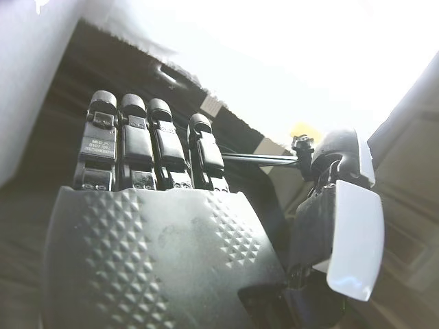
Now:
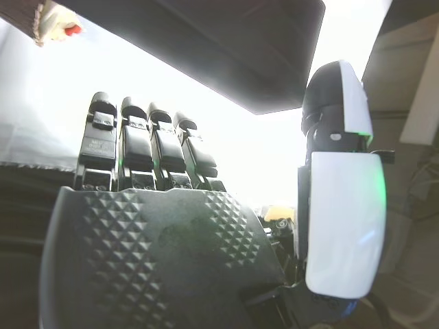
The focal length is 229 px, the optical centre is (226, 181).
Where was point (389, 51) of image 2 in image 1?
out of view
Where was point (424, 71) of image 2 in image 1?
out of view
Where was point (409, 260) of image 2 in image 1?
out of view
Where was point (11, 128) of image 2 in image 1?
[119, 14]
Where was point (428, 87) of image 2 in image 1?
out of view
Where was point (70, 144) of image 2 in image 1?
[155, 37]
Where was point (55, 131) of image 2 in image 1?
[147, 24]
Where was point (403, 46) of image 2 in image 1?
out of view
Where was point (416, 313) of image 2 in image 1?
out of view
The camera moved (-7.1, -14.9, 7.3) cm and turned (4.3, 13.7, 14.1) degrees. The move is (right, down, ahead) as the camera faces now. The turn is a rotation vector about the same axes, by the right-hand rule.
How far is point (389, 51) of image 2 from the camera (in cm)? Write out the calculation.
Same point in image 1: out of view, so can't triangulate
Depth ≈ 164.0 cm
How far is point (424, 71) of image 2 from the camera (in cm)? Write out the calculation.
Same point in image 1: out of view, so can't triangulate
Depth ≈ 149.3 cm
